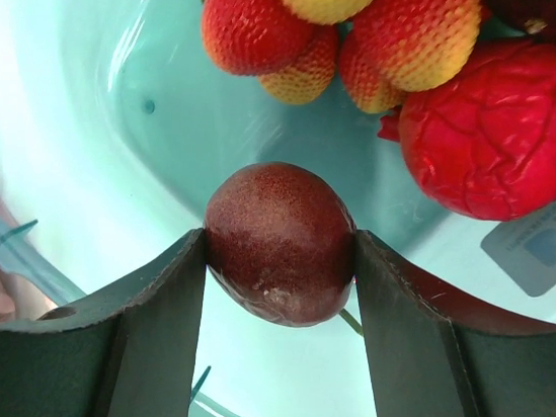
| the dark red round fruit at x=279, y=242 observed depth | 0.13 metres. |
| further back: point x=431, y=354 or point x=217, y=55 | Point x=217, y=55. |
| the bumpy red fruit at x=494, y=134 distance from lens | 0.12 metres. |
